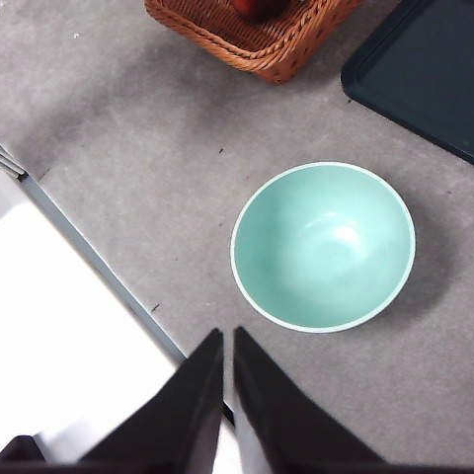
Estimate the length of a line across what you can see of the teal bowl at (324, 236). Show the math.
Real size ≈ 11.7 cm
Edges: (231, 247), (414, 247)
Apparent size = 414 - 231 = 183 px
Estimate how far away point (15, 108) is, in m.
0.56
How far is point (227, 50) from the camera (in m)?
0.38
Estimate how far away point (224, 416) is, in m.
0.33
